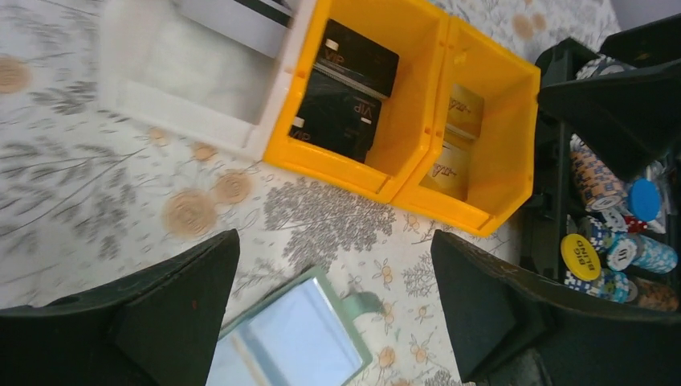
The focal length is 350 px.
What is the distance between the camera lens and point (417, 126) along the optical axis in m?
0.293

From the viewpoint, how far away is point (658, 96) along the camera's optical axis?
17.9 centimetres

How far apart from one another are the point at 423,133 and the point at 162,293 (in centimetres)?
24.0

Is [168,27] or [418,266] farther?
[418,266]

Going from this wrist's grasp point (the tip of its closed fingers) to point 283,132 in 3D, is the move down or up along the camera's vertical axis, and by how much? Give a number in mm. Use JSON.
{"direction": "up", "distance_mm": 68}

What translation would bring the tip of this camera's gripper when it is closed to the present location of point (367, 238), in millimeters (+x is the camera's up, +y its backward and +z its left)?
(-22, -188, -27)

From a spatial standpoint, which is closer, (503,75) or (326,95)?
(326,95)

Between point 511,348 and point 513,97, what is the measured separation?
1.148 feet

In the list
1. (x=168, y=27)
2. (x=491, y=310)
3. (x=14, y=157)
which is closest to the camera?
(x=491, y=310)

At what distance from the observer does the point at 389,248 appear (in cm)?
34.4

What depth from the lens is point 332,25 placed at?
1.125 feet

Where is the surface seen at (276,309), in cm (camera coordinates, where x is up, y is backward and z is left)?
(-9.2, -28.3, 5.4)

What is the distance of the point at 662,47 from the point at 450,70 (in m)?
0.144

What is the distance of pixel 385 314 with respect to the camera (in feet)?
1.089

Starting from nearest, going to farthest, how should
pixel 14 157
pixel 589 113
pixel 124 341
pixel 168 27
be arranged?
pixel 124 341 < pixel 589 113 < pixel 14 157 < pixel 168 27

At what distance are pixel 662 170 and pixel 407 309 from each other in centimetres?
43.4

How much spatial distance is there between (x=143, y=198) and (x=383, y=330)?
9.46 inches

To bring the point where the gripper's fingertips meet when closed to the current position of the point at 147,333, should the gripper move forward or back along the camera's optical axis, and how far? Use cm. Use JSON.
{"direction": "back", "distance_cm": 7.1}

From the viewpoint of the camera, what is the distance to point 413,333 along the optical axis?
0.341 m

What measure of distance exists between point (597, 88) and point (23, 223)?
38.0 centimetres

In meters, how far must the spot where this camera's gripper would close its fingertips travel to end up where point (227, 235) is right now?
0.045

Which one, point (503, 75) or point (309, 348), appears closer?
point (309, 348)

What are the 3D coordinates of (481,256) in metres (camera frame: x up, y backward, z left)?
(-0.019, -0.110, -0.044)

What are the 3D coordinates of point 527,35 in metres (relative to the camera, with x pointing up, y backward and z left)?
(0.226, -0.481, -0.261)

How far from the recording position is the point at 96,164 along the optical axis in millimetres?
258

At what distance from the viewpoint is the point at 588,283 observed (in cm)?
36.1

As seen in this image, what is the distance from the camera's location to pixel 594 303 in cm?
7.4
